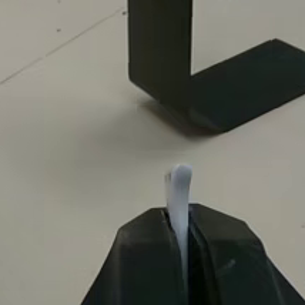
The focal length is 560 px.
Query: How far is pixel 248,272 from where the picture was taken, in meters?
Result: 0.072 m.
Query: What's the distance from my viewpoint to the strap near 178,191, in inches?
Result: 3.6 in.
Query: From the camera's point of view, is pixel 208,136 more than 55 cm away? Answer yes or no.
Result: No.
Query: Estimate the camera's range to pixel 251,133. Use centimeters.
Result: 28.5 cm.
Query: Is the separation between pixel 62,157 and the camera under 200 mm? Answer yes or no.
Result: No.
